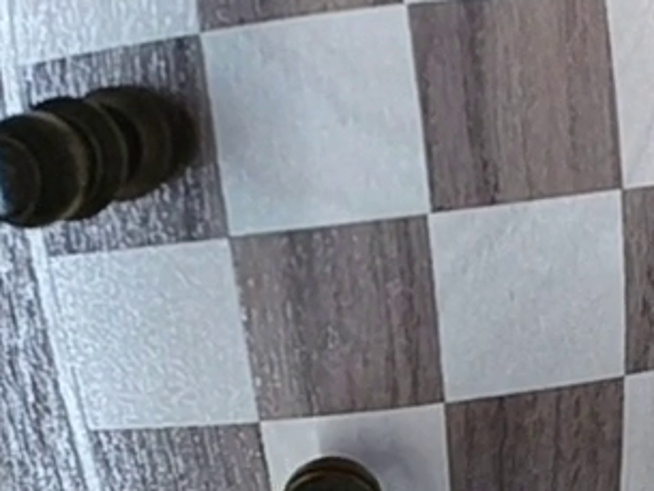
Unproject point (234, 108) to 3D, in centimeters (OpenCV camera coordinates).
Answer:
(-1.3, -2.0, 10.4)

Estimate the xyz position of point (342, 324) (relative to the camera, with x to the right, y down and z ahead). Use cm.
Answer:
(0.2, 1.2, 11.1)

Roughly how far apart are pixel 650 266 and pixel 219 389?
0.07m

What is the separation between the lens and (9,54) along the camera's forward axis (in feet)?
0.34

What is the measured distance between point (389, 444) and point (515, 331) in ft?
0.09

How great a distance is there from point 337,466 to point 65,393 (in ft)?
0.15

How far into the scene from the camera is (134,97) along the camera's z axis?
98 millimetres

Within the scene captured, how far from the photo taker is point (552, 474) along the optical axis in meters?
0.12

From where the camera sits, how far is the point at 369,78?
0.10 m

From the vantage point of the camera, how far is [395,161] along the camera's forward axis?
10.5 cm

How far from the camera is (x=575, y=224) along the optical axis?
106 mm

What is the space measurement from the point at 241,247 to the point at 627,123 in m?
0.06

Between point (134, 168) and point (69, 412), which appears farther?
point (69, 412)

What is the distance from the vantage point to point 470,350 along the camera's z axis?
0.11 m

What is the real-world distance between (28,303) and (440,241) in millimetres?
66

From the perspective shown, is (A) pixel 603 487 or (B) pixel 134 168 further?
(A) pixel 603 487

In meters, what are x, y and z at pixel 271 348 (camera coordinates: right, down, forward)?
(-0.009, 0.016, 0.112)

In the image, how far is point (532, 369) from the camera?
11.1 centimetres

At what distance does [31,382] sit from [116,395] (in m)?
0.02

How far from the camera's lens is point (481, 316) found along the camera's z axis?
0.359 feet
